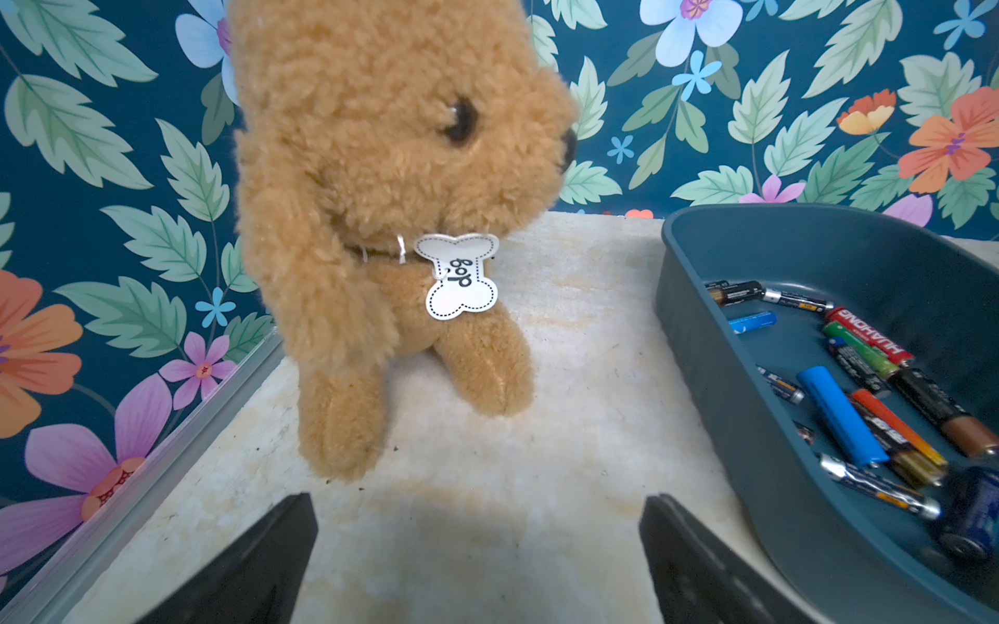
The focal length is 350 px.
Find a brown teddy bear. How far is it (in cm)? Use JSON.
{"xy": [378, 163], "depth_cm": 12.7}
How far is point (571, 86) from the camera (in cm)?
37.2
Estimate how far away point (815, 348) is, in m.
0.251
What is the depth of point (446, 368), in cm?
25.0
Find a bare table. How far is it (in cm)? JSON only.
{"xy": [568, 351], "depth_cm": 25.9}
